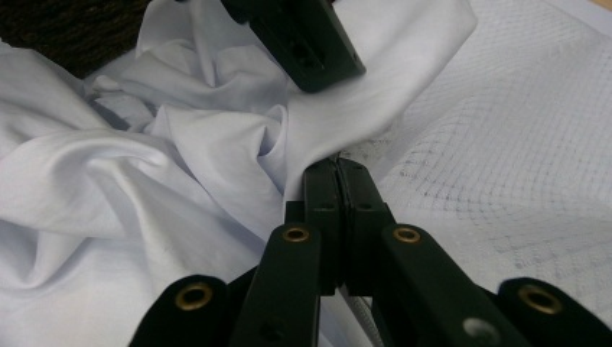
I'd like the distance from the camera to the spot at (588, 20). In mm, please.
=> Relative to the camera, the spot at (588, 20) sits at a depth of 264 mm.
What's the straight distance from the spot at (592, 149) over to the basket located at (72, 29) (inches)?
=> Taking depth into account, the spot at (592, 149) and the basket located at (72, 29) are 14.5 in apart.
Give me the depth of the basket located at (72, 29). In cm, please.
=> In camera coordinates, the basket located at (72, 29) has a depth of 21.2 cm.
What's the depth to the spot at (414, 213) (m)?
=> Looking through the camera, the spot at (414, 213) is about 0.194 m away.
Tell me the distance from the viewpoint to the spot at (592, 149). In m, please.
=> The estimated depth of the spot at (592, 149) from the camera is 0.218 m.
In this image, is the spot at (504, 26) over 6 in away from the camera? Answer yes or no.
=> yes
